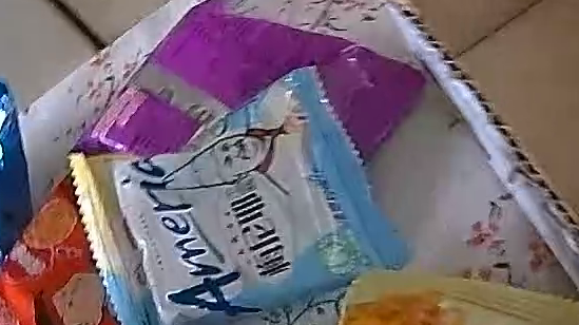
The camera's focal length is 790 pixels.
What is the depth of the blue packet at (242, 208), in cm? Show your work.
Actual size ~ 8.6 cm
Opposite edges: (99, 271), (358, 158)
Size in pixels = sqrt((358 - 99)**2 + (271 - 158)**2) = 283 px
Distance from the camera = focal length * actual size / size in pixels = 790 * 8.6 / 283 = 24.0 cm
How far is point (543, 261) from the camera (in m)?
0.20
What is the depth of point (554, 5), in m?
0.23
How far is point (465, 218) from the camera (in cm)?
22.2
